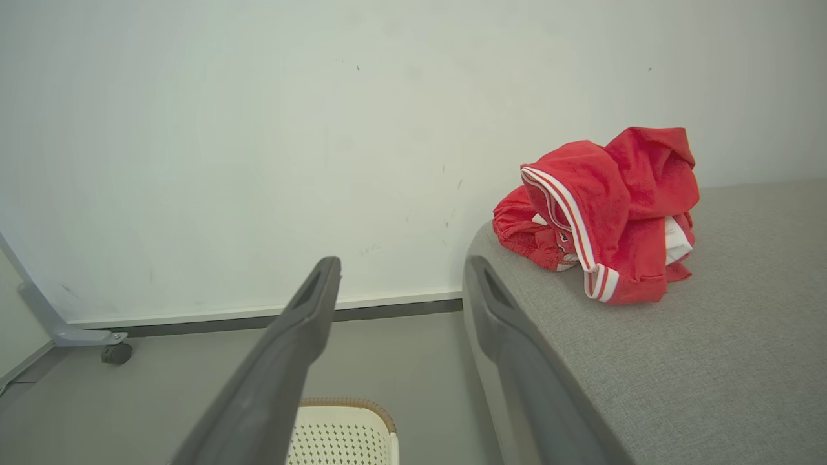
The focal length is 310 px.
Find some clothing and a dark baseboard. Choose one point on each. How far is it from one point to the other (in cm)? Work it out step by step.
Clothing: at (604, 192), depth ≈ 29.8 cm
Dark baseboard: at (440, 305), depth ≈ 80.9 cm
Gap across the image ≈ 21.9 cm
Depth gap = 80.9 - 29.8 = 51.1 cm
Straight-line distance = √(gap across the image² + depth gap²) = √(21.9² + 51.1²) = 55.6 cm
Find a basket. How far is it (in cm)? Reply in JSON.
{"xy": [343, 430], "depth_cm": 49.5}
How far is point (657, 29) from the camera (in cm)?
53.6
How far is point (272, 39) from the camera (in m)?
0.545
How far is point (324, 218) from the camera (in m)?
0.704
